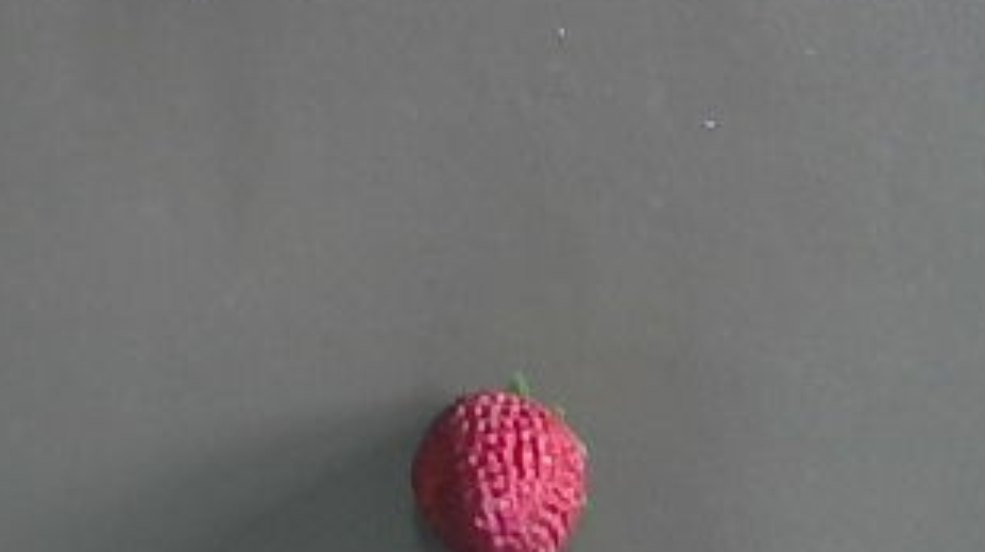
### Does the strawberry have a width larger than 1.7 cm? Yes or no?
Yes

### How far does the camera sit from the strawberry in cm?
25.4

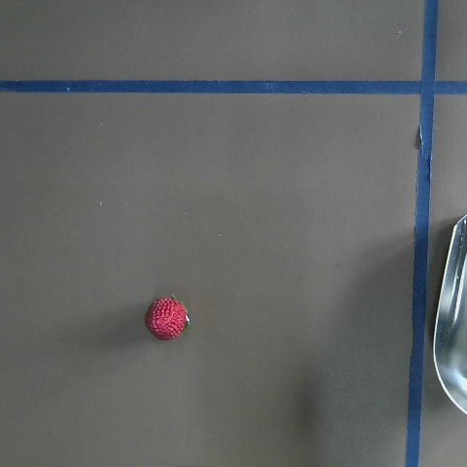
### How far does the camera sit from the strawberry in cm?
33.8

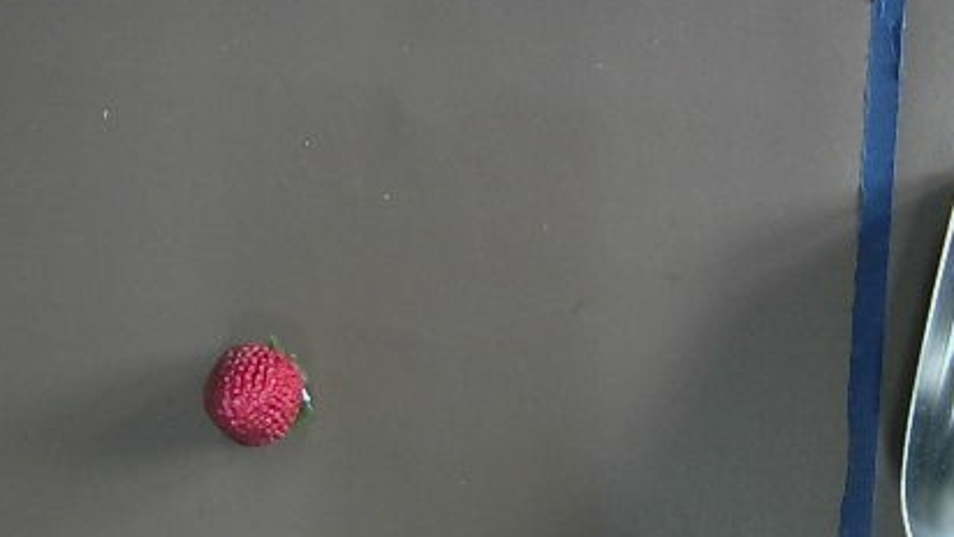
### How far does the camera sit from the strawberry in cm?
33.3

